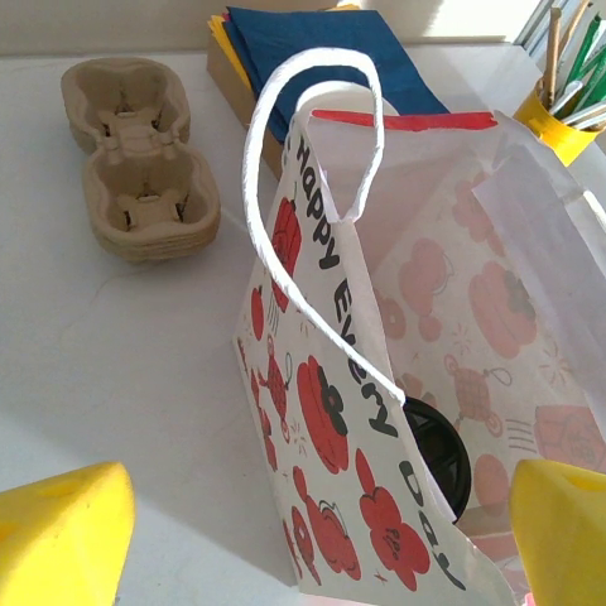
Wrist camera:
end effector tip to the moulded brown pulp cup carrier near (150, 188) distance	16.1 in.
